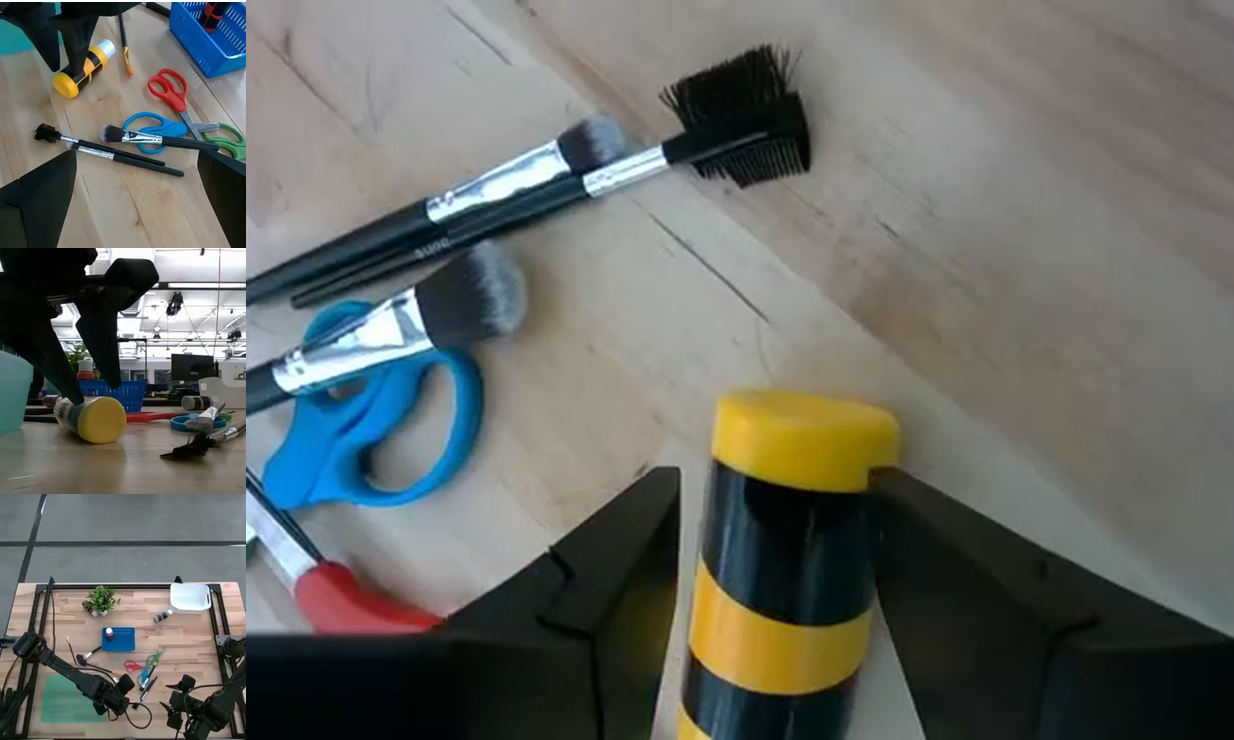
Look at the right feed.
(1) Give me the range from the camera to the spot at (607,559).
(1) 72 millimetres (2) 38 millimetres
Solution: 1
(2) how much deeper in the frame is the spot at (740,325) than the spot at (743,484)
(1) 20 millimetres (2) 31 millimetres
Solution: 2
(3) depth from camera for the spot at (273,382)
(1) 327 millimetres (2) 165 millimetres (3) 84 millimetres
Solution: 2
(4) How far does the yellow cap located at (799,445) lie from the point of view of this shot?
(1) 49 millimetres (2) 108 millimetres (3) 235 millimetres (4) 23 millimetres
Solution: 2
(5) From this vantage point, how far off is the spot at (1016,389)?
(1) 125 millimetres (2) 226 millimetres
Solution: 1
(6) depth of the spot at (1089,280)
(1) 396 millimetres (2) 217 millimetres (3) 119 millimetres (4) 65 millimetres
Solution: 3
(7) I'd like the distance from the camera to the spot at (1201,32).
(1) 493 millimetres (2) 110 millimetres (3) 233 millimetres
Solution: 2
